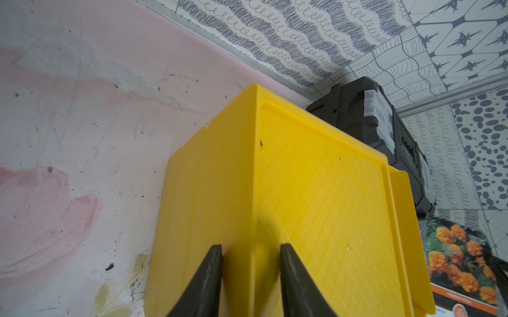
Operator: Distance between end-effector fingertips and the black toolbox at x=355, y=107 in centimeters? No need to be exact.
Robot: roughly 39 centimeters
